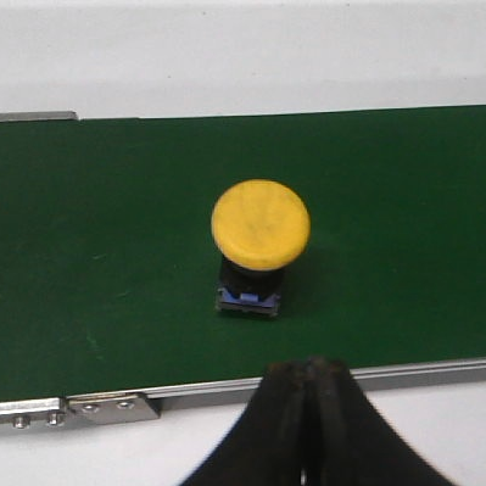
How wide is the yellow button, for grasping purposes?
0.038 m.

